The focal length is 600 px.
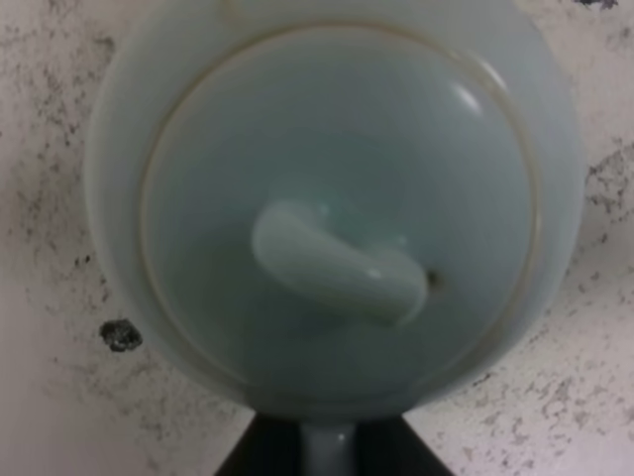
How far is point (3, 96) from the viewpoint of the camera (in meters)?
0.152

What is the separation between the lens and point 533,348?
14.6 cm

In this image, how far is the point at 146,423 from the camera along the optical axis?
16.0 cm

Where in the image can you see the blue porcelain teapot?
[332, 198]

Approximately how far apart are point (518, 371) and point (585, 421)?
0.80 inches

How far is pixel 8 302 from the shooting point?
0.523 feet

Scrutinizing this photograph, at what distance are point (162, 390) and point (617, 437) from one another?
0.375ft

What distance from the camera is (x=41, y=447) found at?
16.4cm

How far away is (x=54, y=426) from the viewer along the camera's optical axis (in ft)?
0.535

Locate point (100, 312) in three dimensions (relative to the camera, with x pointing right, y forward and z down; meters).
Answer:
(-0.058, 0.157, 0.018)

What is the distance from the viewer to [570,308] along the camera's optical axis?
5.67 inches

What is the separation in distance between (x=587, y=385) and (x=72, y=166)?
138 millimetres

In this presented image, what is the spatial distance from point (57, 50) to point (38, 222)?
0.142 feet

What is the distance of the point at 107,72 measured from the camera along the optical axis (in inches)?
5.75

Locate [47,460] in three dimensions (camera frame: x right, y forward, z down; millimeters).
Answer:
(-75, 165, 59)
